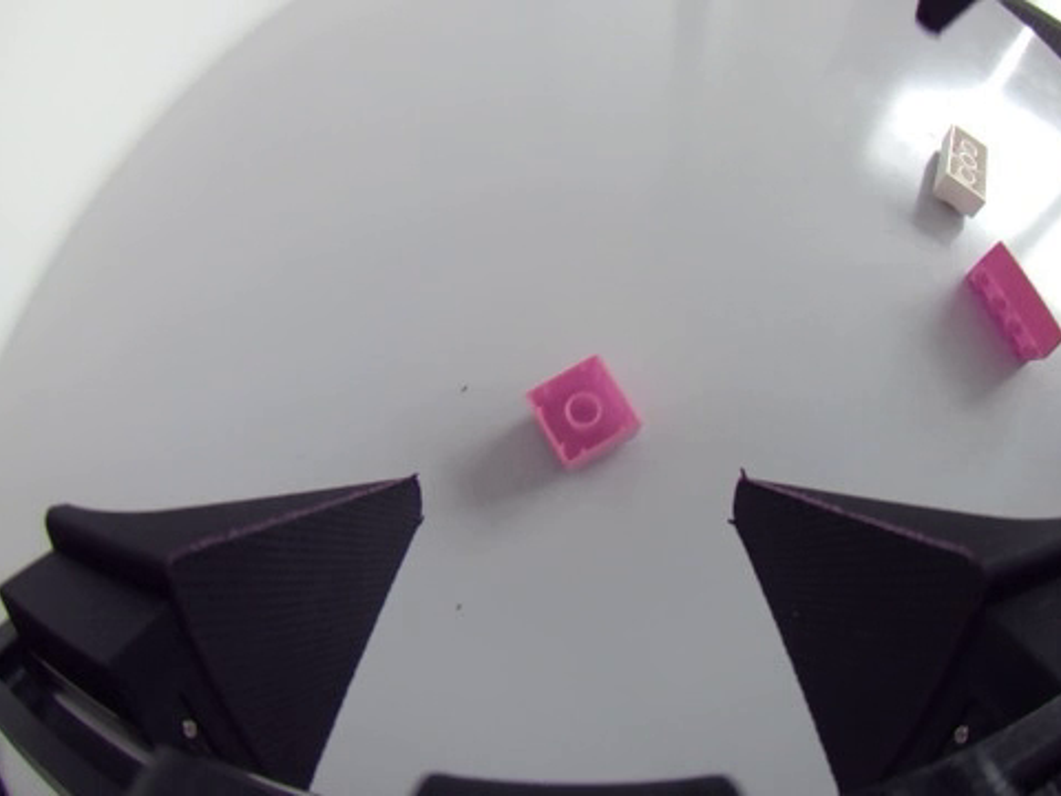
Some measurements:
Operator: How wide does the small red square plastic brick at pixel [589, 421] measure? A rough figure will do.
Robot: 31 millimetres.
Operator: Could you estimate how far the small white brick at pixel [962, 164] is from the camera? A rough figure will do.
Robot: 219 millimetres.
